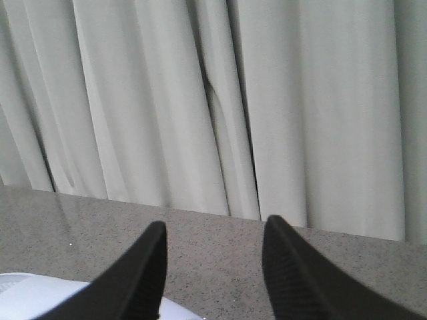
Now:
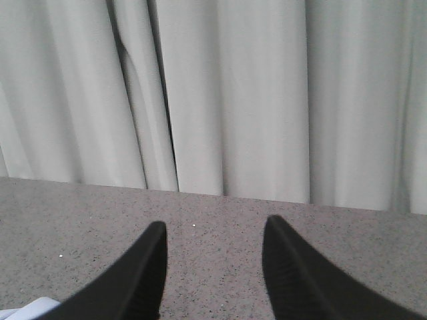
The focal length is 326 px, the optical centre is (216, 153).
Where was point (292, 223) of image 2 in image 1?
[386, 263]
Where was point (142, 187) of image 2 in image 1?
[225, 214]
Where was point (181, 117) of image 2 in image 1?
[265, 149]
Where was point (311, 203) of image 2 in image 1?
[407, 241]
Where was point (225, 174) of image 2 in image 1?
[308, 205]
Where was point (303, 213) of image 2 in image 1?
[398, 251]
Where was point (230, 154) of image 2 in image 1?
[314, 185]
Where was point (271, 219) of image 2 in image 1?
on the gripper
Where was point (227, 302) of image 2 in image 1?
out of view
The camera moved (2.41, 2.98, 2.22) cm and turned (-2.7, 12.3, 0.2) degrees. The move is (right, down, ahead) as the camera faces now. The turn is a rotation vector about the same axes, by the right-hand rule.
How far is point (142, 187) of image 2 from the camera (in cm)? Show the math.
Same point in image 1: (225, 214)
Lens distortion: small
Corrected for the turn = (225, 214) rotated by (2.7, -12.3, -0.2) degrees = (155, 199)
Disparity in x = 155 - 142 = 13 px
Pixels from centre = 155 - 216 = -61 px
Depth = (focal length × move right - pixels from centre × move ahead) / disparity = (326 × 2.41 - (-61) × 2.22) / 13 = (785.66 - (-135.42)) / 13 = 921.08 / 13 = 70.9 cm
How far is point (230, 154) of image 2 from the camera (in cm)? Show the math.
Same point in image 1: (314, 185)
Lens distortion: small
Corrected for the turn = (314, 185) rotated by (2.7, -12.3, -0.2) degrees = (241, 168)
Disparity in y = 168 - 154 = 14 px
Pixels from centre = 168 - 153 = 15 px
Depth = (focal length × move down - pixels from centre × move ahead) / disparity = (326 × 2.98 - 15 × 2.22) / 14 = (971.48 - 33.3) / 14 = 938.18 / 14 = 67.0 cm
